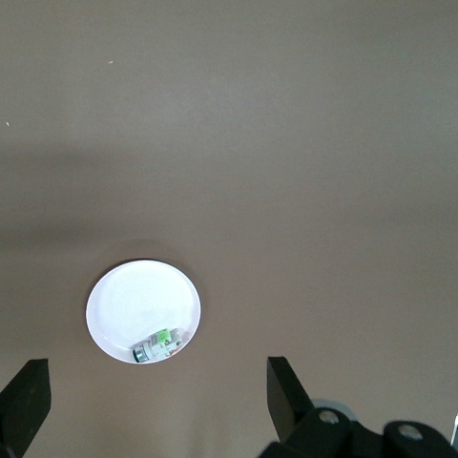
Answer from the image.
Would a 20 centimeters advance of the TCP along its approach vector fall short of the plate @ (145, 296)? Yes
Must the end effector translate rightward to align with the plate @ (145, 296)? No
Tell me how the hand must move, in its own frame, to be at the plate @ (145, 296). 4.5 centimeters to the left, 9.8 centimeters down, 43.2 centimeters forward
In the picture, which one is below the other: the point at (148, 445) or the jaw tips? The point at (148, 445)
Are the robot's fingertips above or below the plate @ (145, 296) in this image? Below
